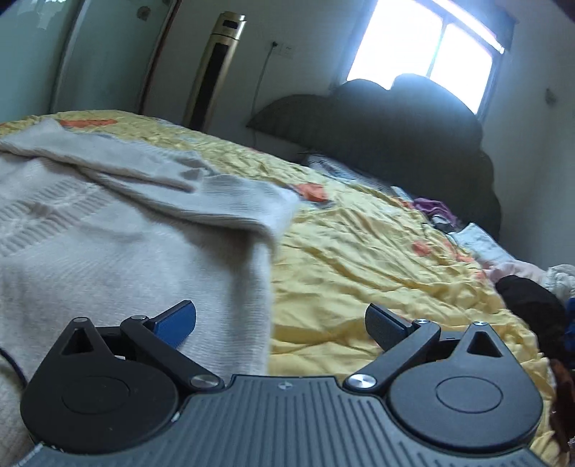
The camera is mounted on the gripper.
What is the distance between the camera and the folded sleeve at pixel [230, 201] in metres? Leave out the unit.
0.31
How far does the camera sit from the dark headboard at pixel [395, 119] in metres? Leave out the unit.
1.46
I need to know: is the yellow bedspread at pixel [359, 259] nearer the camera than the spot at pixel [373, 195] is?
yes
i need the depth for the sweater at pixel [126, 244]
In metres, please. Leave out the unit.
0.19
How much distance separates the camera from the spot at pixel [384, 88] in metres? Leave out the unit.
1.38
